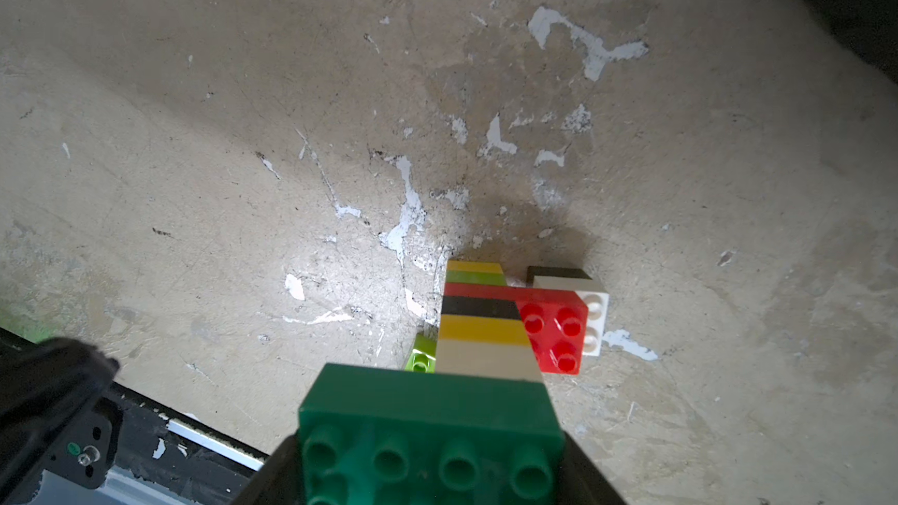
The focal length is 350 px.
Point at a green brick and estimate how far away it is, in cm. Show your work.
Position in the image: (436, 454)
Edge pixels: (301, 444), (555, 469)
Span in pixels = √((555 - 301)² + (469 - 444)²) = 255 px
Physical span ≈ 5.8 cm
Distance from the camera = focal length · physical span / span in pixels = 350 · 5.8 / 255 = 8.0 cm
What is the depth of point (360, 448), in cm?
8.3
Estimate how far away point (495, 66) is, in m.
0.186
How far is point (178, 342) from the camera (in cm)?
24.5
